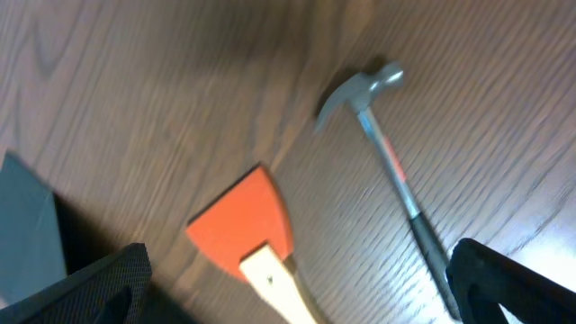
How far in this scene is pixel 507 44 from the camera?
0.173m

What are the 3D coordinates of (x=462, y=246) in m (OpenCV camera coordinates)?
(0.053, 0.025, 0.086)

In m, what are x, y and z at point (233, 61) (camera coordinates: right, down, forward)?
(-0.041, -0.078, 0.230)

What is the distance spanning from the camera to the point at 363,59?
0.657ft

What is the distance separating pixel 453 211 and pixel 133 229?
0.934ft

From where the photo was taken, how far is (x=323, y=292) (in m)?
0.237

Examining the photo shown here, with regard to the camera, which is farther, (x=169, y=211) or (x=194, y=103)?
(x=169, y=211)

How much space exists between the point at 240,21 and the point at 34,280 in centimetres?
36.2

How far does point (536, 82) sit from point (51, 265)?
425 millimetres

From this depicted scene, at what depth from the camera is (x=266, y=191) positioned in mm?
234

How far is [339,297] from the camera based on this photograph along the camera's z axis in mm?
233

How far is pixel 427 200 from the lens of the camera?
20.1 cm

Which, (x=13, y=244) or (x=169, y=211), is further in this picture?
(x=13, y=244)

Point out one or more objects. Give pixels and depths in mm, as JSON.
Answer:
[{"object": "hammer", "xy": [391, 166], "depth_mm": 205}]

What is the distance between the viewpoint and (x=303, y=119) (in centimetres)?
22.0

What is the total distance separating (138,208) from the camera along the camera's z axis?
28.5 centimetres

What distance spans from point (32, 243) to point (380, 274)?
1.295 ft

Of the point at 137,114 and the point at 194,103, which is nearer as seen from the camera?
the point at 194,103
